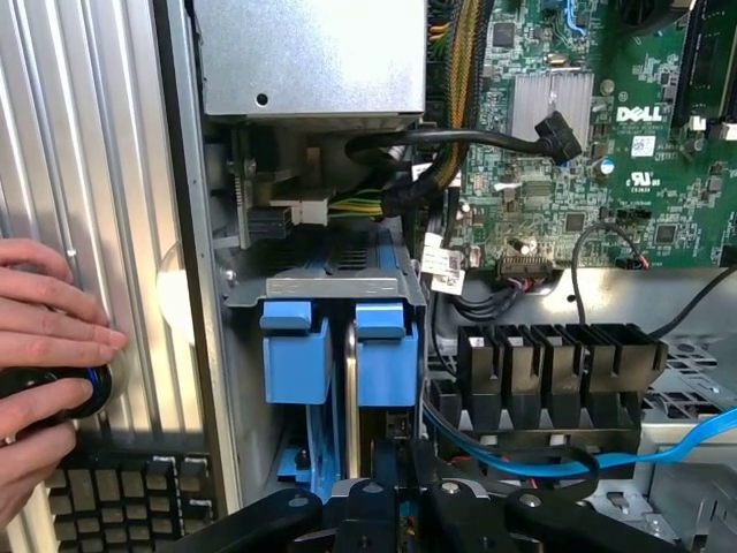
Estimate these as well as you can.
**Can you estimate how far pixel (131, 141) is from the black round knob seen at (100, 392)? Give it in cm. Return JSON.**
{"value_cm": 17}

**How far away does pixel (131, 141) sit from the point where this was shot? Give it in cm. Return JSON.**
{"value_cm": 29}

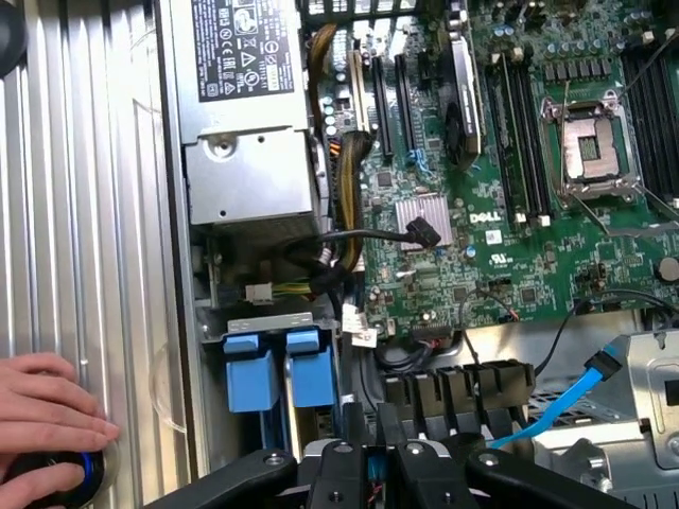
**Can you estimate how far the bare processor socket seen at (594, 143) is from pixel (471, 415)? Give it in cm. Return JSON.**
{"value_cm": 26}

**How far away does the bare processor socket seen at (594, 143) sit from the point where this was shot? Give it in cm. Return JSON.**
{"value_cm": 36}

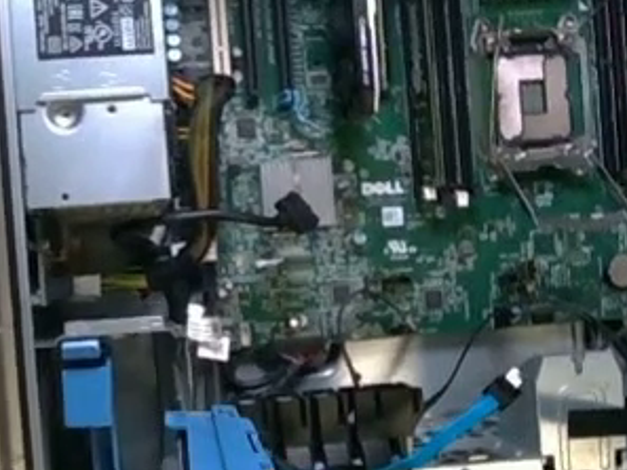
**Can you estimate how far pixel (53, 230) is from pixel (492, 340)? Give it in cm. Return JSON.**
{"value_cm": 30}

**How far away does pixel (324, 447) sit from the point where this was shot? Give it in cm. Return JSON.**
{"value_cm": 44}

